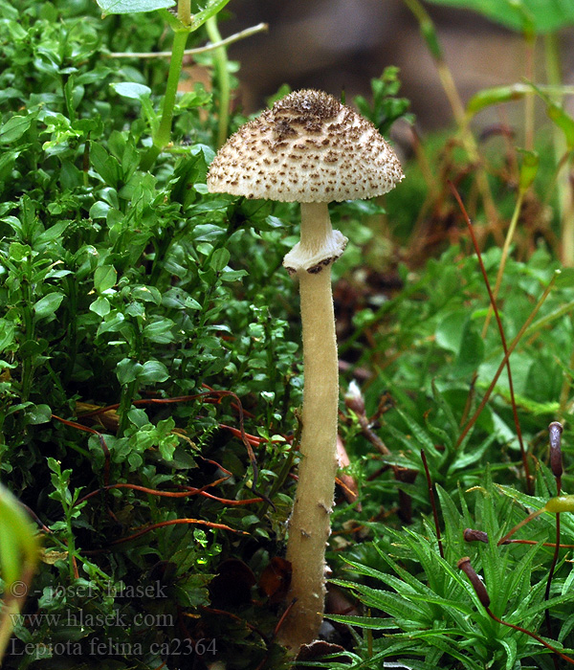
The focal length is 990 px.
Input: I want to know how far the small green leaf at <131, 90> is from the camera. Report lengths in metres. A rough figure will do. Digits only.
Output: 0.12
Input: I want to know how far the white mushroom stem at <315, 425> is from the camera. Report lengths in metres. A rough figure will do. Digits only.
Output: 0.12
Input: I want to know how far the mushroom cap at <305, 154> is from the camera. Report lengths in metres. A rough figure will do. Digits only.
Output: 0.10
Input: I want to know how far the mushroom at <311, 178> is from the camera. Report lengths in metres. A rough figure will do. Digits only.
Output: 0.10
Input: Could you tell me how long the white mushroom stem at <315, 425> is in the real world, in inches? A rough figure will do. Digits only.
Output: 2
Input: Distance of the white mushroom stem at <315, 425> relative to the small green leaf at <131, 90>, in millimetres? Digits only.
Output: 45
